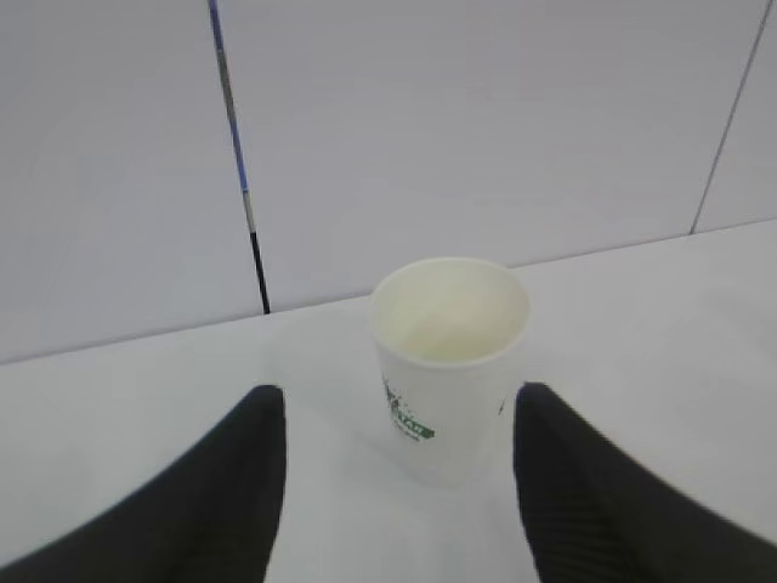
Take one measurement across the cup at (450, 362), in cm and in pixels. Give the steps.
Actual size ≈ 13.3 cm
Edges: (450, 258), (450, 485)
Apparent size = 485 - 258 = 227 px
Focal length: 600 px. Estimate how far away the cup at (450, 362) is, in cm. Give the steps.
Depth = focal length * actual size / apparent size = 600 * 13.3 / 227 = 35.2 cm
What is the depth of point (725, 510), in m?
0.339
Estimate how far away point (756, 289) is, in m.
0.501
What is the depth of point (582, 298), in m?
0.498
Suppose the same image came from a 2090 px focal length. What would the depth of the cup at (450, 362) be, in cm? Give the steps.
Depth = focal length * actual size / apparent size = 2090 * 13.3 / 227 = 122.5 cm
